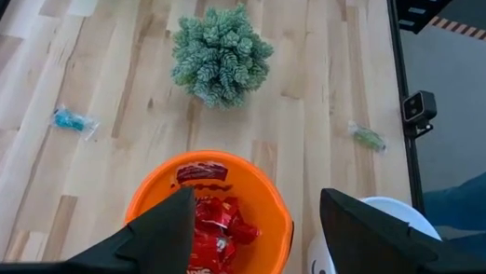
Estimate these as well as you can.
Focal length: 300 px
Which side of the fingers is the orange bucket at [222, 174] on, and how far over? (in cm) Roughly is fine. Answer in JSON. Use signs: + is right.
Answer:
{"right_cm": -2}
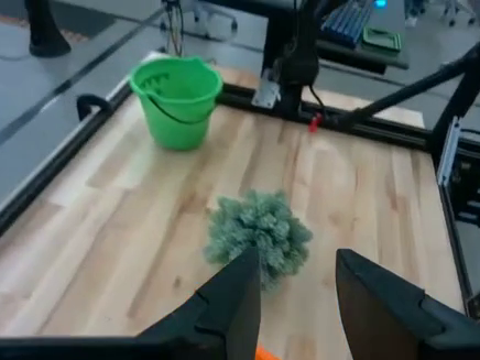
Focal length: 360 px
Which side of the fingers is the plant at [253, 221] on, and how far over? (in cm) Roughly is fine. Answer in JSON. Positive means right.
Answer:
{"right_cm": -3}
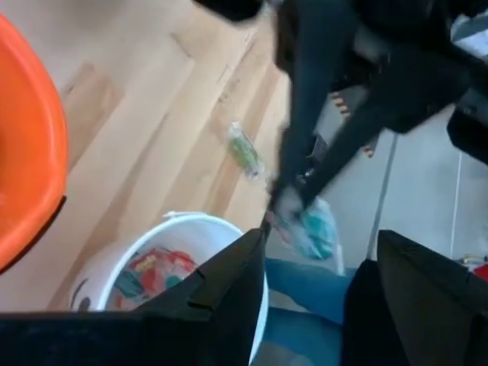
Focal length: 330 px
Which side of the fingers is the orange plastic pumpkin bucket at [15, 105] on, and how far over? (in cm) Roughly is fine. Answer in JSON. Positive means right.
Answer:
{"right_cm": -17}
